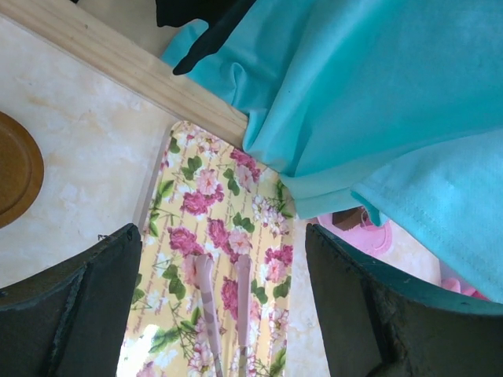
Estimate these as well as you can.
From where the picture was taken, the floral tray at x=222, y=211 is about 16.4 in away.
